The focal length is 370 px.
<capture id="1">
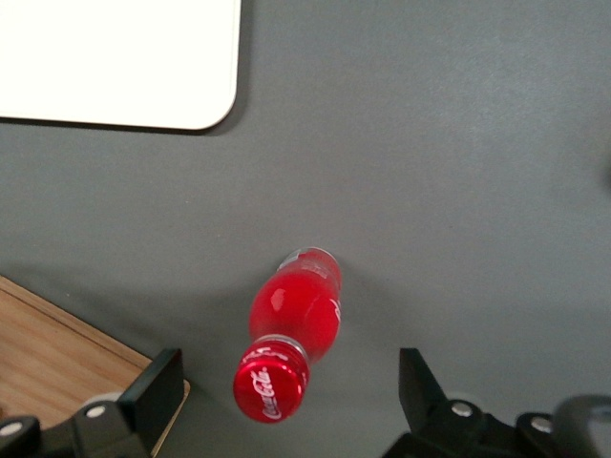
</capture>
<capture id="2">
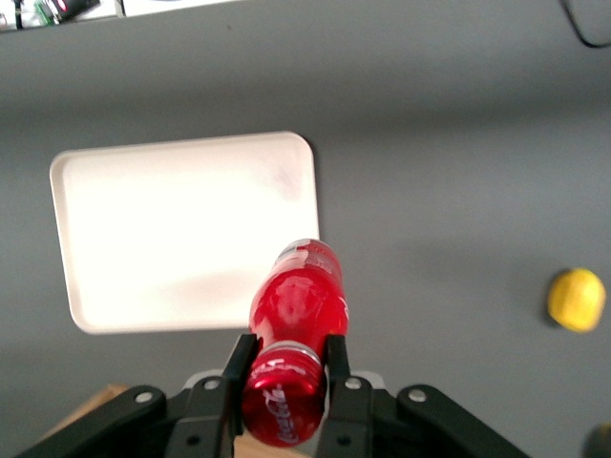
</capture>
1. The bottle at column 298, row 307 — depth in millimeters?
171
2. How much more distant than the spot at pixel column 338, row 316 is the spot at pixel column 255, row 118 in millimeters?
323
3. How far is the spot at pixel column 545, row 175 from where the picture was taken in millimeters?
495
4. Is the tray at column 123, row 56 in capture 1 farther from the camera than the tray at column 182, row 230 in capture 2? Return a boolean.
false
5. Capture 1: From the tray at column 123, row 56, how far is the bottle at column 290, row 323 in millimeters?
271
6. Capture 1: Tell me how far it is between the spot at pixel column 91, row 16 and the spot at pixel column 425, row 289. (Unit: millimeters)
362
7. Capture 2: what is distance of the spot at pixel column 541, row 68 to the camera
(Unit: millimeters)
480
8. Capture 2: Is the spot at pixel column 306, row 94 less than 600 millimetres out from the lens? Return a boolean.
true
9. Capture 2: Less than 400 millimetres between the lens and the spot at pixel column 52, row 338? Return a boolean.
false
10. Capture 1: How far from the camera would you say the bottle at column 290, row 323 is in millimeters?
180
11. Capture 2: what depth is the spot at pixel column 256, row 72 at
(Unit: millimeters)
498
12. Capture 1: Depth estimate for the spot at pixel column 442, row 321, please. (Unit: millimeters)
316
